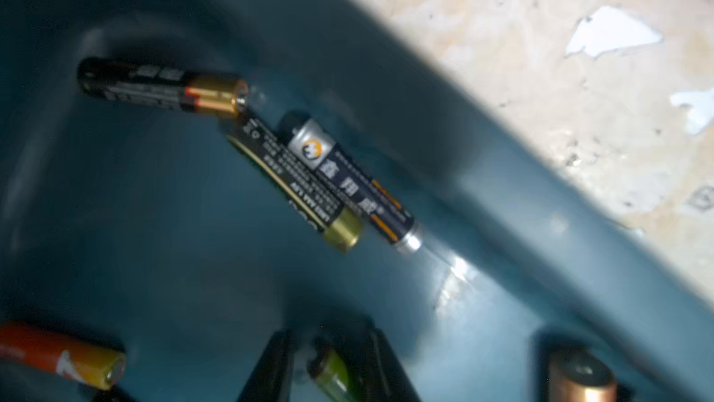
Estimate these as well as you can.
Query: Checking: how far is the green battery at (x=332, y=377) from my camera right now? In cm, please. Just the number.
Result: 9.2
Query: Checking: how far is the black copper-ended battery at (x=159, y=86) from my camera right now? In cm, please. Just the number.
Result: 8.1
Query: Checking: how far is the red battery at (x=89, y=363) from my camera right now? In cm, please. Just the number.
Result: 9.9
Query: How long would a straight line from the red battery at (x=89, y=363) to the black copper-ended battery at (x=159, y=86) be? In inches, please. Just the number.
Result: 3.5
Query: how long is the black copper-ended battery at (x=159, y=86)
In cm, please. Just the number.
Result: 4.7
